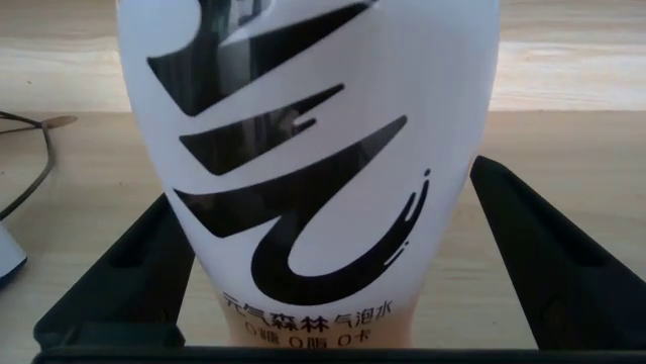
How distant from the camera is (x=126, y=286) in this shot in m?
0.07

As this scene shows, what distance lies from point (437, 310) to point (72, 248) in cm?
25.9

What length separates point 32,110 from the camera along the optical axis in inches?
19.76

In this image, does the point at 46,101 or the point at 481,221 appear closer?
the point at 481,221

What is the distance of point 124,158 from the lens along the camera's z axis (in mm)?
368

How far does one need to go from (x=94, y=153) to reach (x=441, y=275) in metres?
0.39

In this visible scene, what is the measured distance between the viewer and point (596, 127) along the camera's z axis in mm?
387

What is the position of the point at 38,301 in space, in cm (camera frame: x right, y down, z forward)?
(-17.6, 7.4, 20.7)

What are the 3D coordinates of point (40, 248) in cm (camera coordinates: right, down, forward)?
(-21.0, 4.9, 24.8)

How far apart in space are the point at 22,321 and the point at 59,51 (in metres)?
0.41

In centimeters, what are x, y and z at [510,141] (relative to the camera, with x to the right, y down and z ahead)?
(20.6, -4.5, 36.7)

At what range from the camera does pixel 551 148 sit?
352 millimetres

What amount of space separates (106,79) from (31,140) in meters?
0.12

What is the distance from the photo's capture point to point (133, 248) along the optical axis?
0.262 feet

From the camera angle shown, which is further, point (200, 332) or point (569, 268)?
point (200, 332)

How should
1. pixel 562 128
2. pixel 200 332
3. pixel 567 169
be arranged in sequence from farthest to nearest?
pixel 562 128, pixel 567 169, pixel 200 332

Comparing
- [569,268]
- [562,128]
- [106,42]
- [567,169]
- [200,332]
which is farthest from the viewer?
[106,42]

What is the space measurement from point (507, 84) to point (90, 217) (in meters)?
0.47

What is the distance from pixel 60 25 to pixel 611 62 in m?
0.70

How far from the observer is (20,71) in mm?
475

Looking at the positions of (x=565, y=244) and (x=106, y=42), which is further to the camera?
(x=106, y=42)

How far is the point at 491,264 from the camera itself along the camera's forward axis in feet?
0.73

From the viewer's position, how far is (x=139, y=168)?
34.6 centimetres
